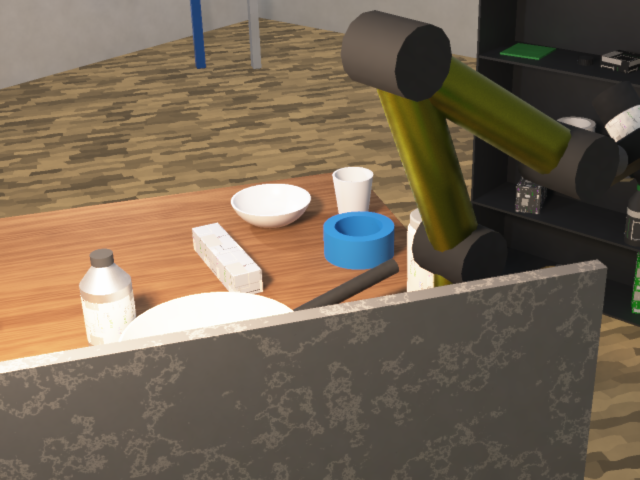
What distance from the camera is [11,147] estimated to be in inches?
150.94

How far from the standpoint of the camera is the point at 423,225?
1.169 meters

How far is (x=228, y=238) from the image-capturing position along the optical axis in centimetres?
153.1

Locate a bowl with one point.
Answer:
[271,204]

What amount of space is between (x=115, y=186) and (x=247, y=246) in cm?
195.9

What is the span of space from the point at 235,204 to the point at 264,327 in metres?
0.729

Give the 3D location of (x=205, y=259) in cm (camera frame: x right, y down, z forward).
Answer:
(-18.0, 3.1, 153.6)

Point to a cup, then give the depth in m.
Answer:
(353, 188), 1.618 m

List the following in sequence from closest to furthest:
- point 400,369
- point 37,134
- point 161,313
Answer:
point 400,369, point 161,313, point 37,134

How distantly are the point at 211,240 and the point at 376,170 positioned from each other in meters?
2.028

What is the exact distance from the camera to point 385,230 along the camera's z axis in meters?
1.518

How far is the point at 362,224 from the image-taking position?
62.04 inches

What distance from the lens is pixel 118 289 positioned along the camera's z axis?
50.01 inches

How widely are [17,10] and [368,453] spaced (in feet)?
12.932

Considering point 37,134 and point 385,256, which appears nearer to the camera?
point 385,256

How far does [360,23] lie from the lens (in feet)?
3.267

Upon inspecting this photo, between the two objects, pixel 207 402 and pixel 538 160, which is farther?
pixel 538 160

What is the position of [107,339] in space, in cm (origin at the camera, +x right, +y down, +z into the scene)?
(-28.1, 13.1, 129.2)

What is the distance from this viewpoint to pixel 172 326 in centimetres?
133.8
